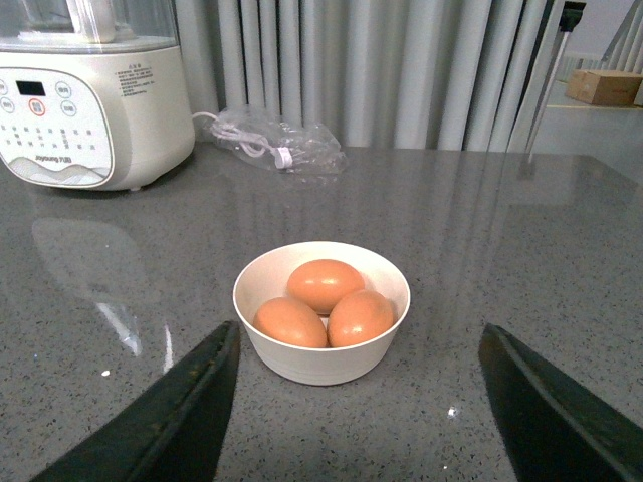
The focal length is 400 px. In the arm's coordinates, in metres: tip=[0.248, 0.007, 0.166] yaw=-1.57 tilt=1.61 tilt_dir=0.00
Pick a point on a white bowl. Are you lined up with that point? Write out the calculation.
White bowl: pixel (323, 355)
Where the gripper would land if lowered straight down: below the picture
Offset right in the picture ≈ -0.009 m
Offset up in the picture ≈ 0.095 m
Picture right, in the arm's axes = (cos(yaw), sin(yaw)) = (cos(-1.57), sin(-1.57)) = (0.001, -1.000)
Picture up, in the arm's axes = (-sin(yaw), cos(yaw)) = (1.000, 0.001)
Move = offset right × picture right + offset up × picture up = -0.009 × (0.001, -1.000) + 0.095 × (1.000, 0.001) = (0.095, 0.009) m
Target = tip + move = (0.248, 0.007) + (0.095, 0.009) = (0.343, 0.016) m
Length of the move = √(0.095² + 0.009²) = 0.095 m
Lined up (within 0.02 m)? 0.095 ≥ 0.02, so no
